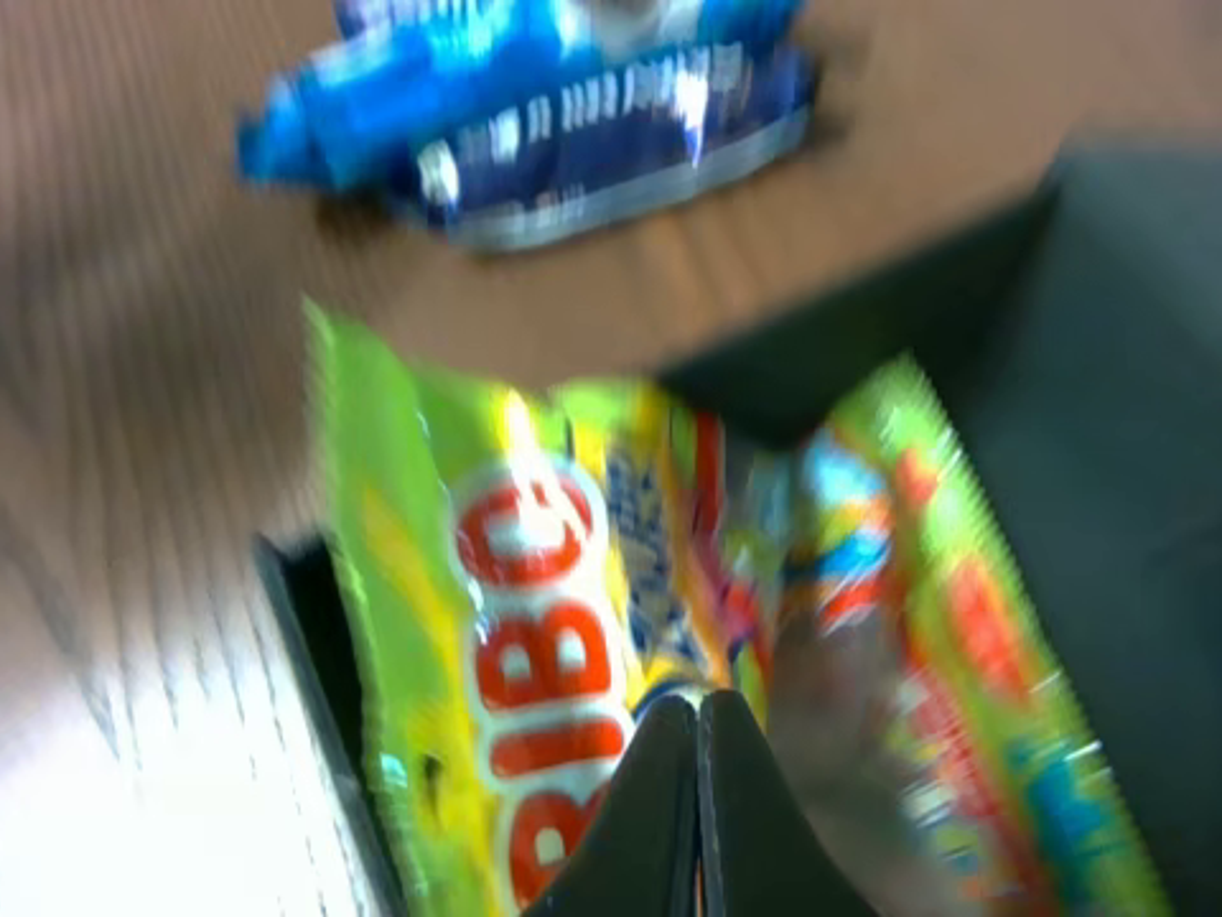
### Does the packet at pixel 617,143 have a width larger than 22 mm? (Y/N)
Y

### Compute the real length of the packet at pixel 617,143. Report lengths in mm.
134 mm

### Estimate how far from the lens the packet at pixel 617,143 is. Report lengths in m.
0.256 m

